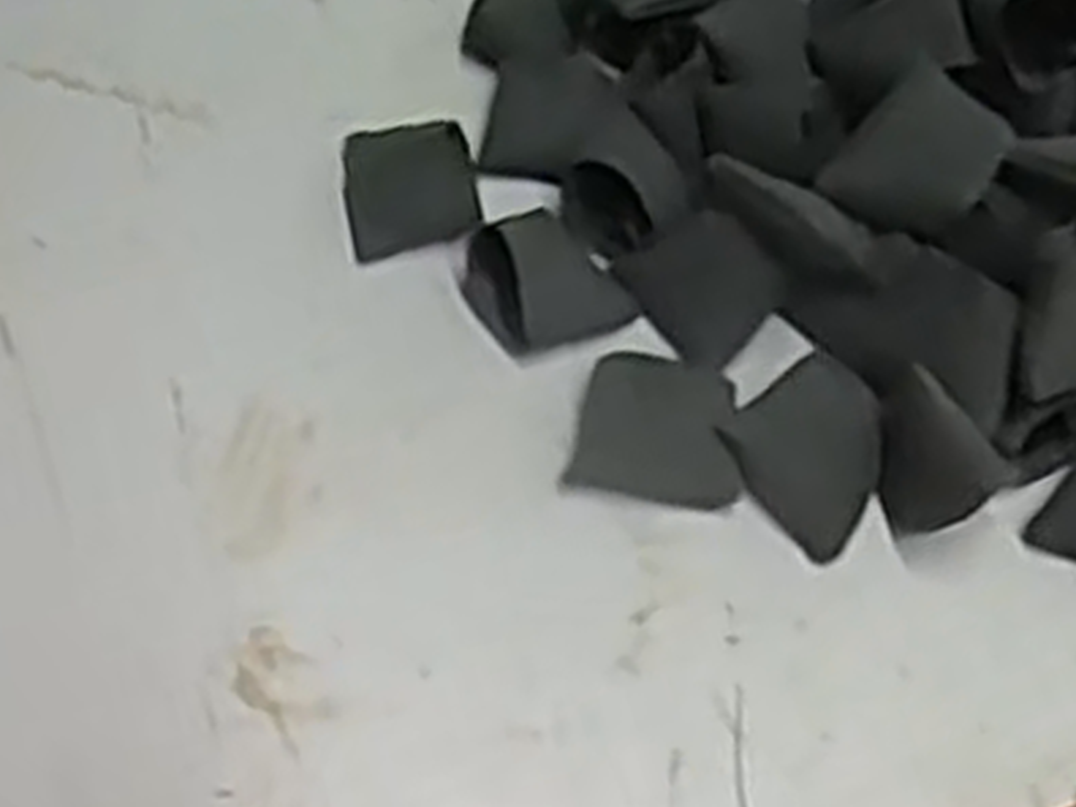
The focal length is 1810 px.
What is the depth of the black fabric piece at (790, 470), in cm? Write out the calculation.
Opposite edges: (735, 411), (853, 533)
Real size: about 4.2 cm
Size in the image = sqrt((853 - 735)^2 + (533 - 411)^2) = 170 px
Depth = focal length * real size / size in the image = 1810 * 4.2 / 170 = 44.7 cm
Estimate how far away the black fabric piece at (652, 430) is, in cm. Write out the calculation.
Opposite edges: (562, 480), (742, 480)
Real size: about 4.6 cm
Size in the image = 742 - 562 = 180 px
Depth = focal length * real size / size in the image = 1810 * 4.6 / 180 = 46.3 cm
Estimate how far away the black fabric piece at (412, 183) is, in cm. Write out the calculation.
Opposite edges: (343, 204), (476, 179)
Real size: about 3.8 cm
Size in the image = sqrt((476 - 343)^2 + (204 - 179)^2) = 135 px
Depth = focal length * real size / size in the image = 1810 * 3.8 / 135 = 50.9 cm
